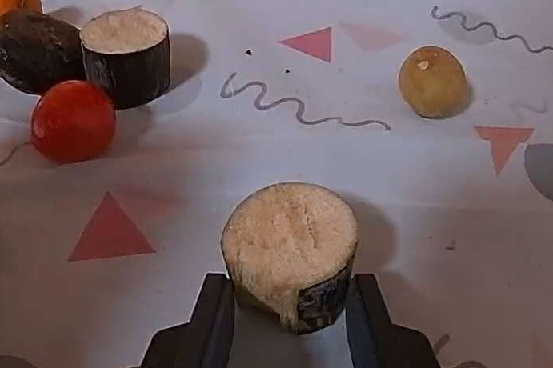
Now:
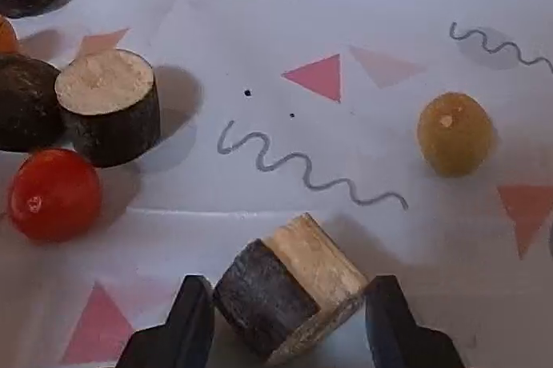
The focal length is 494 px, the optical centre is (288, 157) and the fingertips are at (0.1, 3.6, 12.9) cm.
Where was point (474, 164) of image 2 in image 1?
[451, 108]
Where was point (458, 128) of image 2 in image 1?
[433, 71]
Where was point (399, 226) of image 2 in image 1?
[382, 146]
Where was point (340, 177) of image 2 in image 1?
[330, 115]
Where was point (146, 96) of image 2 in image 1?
[160, 44]
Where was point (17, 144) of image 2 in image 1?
[40, 86]
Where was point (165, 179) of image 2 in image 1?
[173, 118]
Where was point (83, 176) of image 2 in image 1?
[100, 107]
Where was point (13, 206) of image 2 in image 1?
[33, 129]
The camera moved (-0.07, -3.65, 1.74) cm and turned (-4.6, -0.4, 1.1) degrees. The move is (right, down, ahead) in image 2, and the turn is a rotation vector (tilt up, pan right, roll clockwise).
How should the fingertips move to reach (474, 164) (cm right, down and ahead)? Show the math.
In image 1: (451, 108)
Lens distortion: small
Corrected for the turn = (451, 108) rotated by (4.6, 0.4, -1.1) degrees = (455, 64)
Parallax in y = 64 − 164 = -100 px
Pixels from centre = 64 − 157 = -93 px
Depth = (focal length × move down − pixels from centre × move ahead) ÷ parallax = (494 × (-3.65) − (-93) × 1.74) ÷ (-100) = (-1803.1 − (-161.82)) ÷ (-100) = -1641.28 ÷ (-100) = 16.4 cm
Right of the camera ≈ 6.5 cm
Down from the camera ≈ 0.2 cm
From the fingertips = (right, down, depth) − fingertips = (6.5, 0.2, 16.4) − (0.1, 3.6, 12.9) = (6.4, -3.4, 3.5) cm
Is that point where the fingertips would close? no
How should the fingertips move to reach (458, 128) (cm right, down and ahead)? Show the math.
In image 1: (433, 71)
Lens distortion: small
Corrected for the turn = (433, 71) rotated by (4.6, 0.4, -1.1) degrees = (437, 26)
Parallax in y = 26 − 128 = -102 px
Pixels from centre = 26 − 157 = -131 px
Depth = (focal length × move down − pixels from centre × move ahead) ÷ parallax = (494 × (-3.65) − (-131) × 1.74) ÷ (-102) = (-1803.1 − (-227.94)) ÷ (-102) = -1575.16 ÷ (-102) = 15.4 cm
Right of the camera ≈ 5.5 cm
Down from the camera ≈ -0.9 cm
From the fingertips = (right, down, depth) − fingertips = (5.5, -0.9, 15.4) − (0.1, 3.6, 12.9) = (5.4, -4.5, 2.5) cm
Is that point where the fingertips would close? no
